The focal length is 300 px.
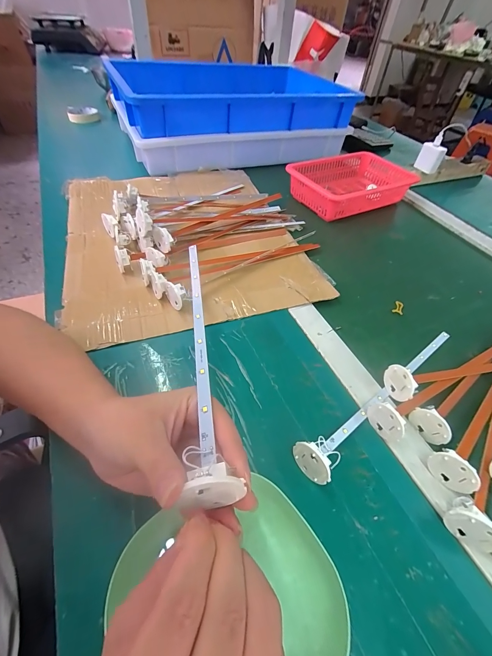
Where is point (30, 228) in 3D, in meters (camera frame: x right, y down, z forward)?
(-1.462, -0.676, 1.976)

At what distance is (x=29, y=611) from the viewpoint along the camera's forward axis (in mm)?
359

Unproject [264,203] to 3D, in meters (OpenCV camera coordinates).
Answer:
(0.035, -0.246, 0.577)

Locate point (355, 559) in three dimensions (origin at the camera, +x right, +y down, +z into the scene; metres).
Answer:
(0.087, 0.184, 0.239)

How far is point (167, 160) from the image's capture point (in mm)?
655

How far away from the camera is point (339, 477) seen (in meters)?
0.28

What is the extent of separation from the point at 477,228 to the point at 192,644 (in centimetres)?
77.8

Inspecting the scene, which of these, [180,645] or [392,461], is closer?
[180,645]

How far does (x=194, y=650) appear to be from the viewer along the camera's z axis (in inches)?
4.43

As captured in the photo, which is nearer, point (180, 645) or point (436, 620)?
point (180, 645)

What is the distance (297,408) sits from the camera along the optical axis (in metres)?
0.32

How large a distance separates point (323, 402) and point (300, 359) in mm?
58

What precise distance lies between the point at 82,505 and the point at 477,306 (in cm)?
56.4

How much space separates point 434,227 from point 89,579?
756 millimetres

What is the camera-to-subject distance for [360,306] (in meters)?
0.44

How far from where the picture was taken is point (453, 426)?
0.31 meters

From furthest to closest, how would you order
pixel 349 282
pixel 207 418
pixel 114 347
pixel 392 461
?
pixel 349 282 > pixel 114 347 > pixel 392 461 > pixel 207 418

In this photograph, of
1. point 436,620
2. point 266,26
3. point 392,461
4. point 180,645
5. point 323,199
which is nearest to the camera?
point 180,645

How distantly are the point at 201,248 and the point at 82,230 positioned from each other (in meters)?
0.22

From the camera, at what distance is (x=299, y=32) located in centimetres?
94.2

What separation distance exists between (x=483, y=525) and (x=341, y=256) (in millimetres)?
402

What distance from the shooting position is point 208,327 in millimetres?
384

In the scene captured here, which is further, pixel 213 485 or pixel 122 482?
pixel 122 482
